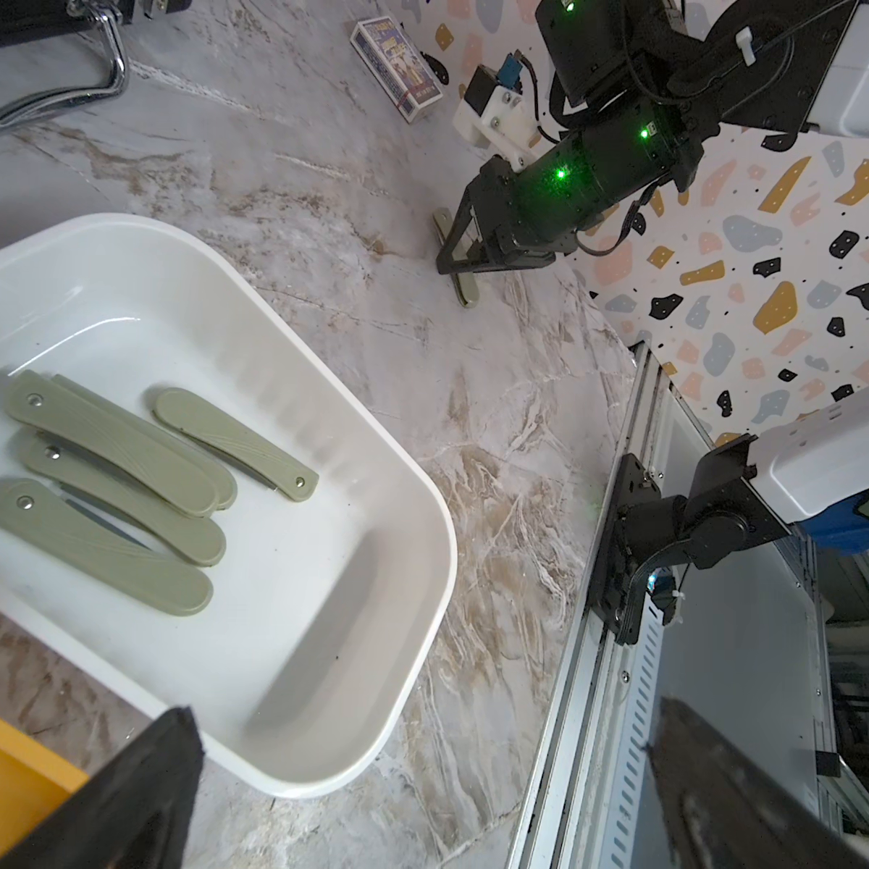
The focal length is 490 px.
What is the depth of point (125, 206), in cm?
28.6
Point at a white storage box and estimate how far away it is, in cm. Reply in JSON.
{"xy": [113, 303], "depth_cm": 24.6}
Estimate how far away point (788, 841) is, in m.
0.06
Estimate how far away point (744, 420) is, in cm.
71.7
